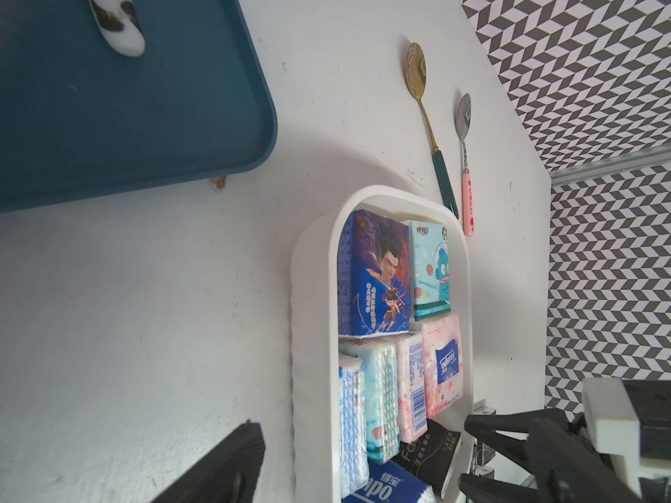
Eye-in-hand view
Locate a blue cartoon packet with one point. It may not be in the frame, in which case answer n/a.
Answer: 376,269
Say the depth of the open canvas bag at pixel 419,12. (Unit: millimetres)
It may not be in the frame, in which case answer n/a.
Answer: n/a
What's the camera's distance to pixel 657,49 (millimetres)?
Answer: 404 mm
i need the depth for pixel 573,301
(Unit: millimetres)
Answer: 655 mm
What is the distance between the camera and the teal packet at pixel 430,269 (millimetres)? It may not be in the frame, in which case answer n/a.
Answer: 235 mm
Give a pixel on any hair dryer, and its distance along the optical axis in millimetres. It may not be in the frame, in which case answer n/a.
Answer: n/a
